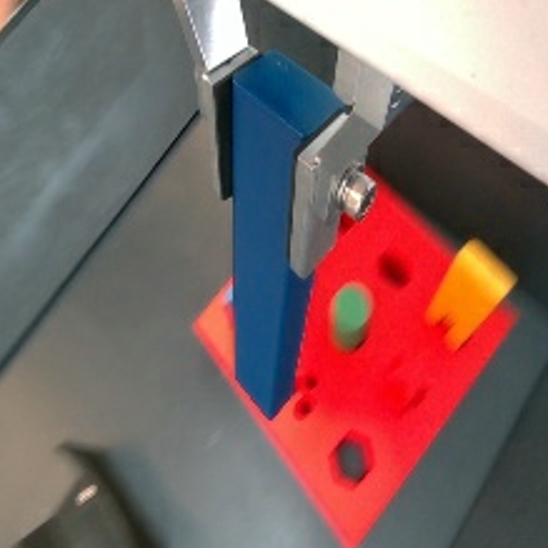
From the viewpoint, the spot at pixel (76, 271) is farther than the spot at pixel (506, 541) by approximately 174 mm.
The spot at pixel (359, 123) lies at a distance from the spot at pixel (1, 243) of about 525 mm.
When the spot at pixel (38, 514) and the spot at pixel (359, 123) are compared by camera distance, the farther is the spot at pixel (38, 514).
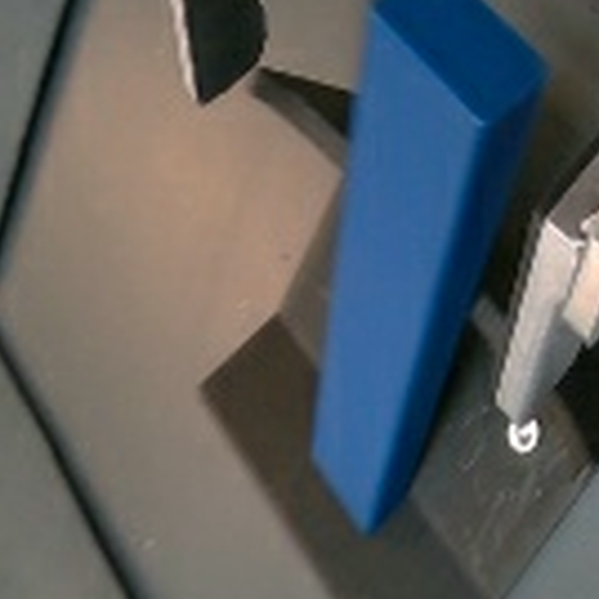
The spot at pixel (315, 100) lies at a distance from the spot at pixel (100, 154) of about 180 mm.
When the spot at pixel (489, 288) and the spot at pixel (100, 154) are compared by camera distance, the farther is the spot at pixel (100, 154).
